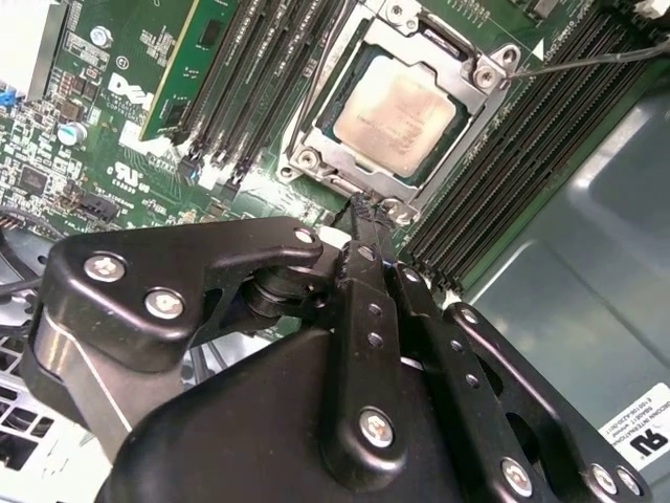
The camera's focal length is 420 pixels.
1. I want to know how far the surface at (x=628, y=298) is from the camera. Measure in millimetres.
The surface at (x=628, y=298) sits about 149 mm away.
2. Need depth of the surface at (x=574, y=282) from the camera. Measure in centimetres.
17 cm from the camera.
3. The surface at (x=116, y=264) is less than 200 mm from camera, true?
yep
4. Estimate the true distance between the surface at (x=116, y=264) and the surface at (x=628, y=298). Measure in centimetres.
About 16 cm.
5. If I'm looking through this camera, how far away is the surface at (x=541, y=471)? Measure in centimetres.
That's 9 cm.
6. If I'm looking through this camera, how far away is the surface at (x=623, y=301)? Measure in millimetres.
Somewhere near 150 mm.
